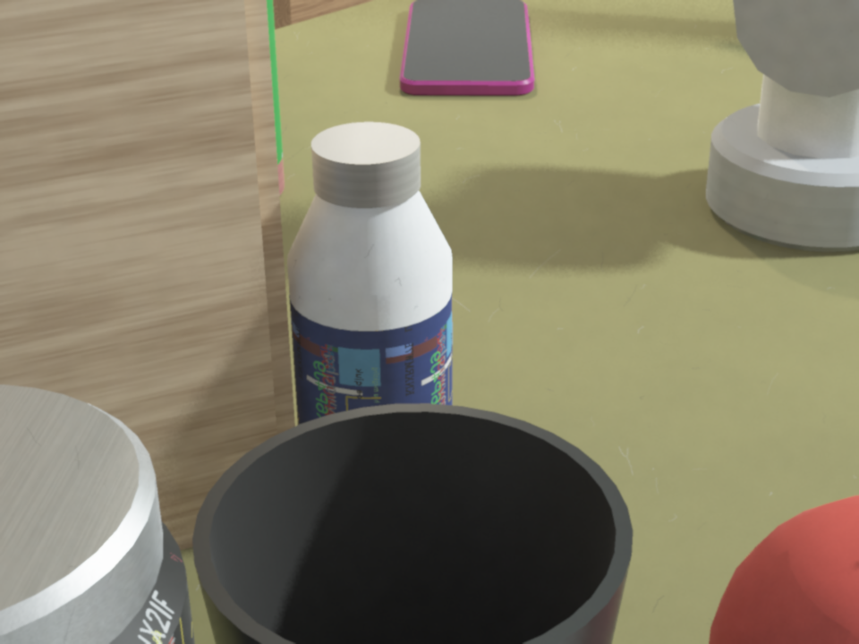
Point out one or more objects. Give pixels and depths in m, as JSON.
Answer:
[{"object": "bottle", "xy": [369, 279], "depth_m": 0.384}]

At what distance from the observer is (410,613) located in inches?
11.95

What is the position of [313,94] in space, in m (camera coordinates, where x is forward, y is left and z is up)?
(0.743, 0.061, 0.120)

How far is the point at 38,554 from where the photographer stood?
183 mm

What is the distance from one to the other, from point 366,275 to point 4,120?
104 millimetres

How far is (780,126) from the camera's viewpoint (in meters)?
0.579

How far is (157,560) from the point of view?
0.199 m

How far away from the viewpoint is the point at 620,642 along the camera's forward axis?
380mm

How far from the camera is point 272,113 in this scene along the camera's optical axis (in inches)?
14.45

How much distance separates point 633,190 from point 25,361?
33.9 centimetres

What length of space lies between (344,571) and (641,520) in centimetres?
15.5

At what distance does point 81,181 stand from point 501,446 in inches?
5.36

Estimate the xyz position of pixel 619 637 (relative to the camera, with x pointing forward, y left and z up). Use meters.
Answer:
(0.381, -0.052, -0.085)

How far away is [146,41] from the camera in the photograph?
1.119ft

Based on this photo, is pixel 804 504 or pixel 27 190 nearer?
pixel 27 190

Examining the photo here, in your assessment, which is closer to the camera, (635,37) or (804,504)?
(804,504)

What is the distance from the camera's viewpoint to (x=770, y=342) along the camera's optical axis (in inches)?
20.34

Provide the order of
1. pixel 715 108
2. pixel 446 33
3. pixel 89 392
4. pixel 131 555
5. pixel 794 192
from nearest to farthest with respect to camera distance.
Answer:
pixel 131 555
pixel 89 392
pixel 794 192
pixel 715 108
pixel 446 33
